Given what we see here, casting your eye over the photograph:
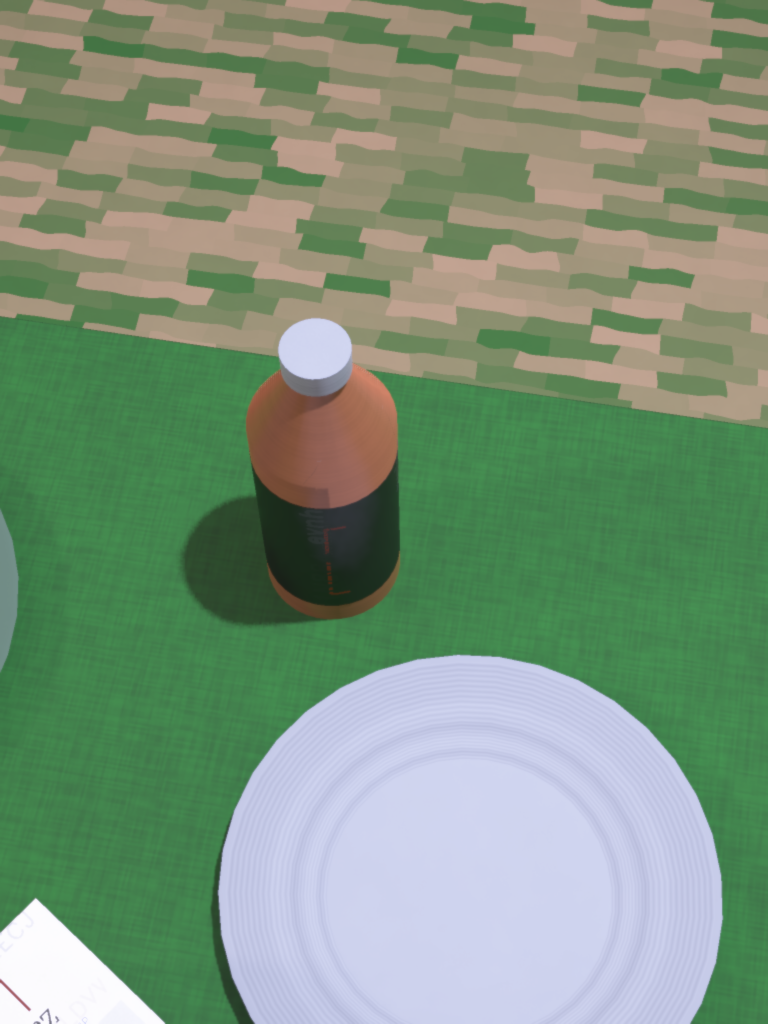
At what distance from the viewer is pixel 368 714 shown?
34.08 inches

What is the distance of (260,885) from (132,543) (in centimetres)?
19.5

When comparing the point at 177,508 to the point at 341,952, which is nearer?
the point at 341,952

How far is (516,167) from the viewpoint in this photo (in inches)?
87.41

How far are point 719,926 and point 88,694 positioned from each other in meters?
0.314

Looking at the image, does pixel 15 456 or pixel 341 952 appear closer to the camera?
pixel 341 952

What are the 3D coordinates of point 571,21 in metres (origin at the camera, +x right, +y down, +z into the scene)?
(0.237, -0.619, 2.332)

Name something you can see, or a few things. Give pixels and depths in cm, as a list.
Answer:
- bottle (326, 475): 78.7 cm

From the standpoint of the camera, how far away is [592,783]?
2.795 ft

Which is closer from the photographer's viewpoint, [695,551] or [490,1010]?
[490,1010]

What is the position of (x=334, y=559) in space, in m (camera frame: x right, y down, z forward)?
(-0.023, 0.022, 0.849)

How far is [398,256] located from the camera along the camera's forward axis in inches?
85.01

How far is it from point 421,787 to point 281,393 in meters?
0.204

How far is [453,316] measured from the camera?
2.117 meters

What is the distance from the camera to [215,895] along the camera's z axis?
33.00 inches

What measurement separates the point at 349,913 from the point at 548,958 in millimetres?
91

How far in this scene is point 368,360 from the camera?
2089mm

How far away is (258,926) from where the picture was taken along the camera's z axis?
81.8cm
